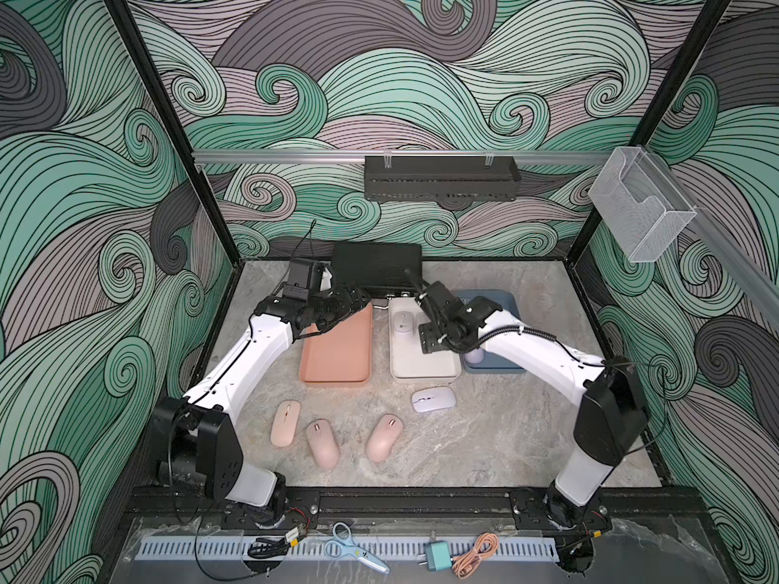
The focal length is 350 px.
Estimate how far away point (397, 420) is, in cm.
86.0
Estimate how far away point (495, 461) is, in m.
0.819
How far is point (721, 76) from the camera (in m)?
0.722
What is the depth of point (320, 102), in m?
0.881
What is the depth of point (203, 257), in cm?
108.4
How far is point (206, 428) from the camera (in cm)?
41.4
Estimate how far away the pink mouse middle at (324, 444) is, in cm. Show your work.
Edges: (315, 418), (332, 469)
True span ≈ 12.0 cm
Span in the image = √((332 - 315)² + (469 - 418)²) = 54 px
Depth = focal length × true span / span in the image = 350 × 12.0 / 54 = 77.8 cm
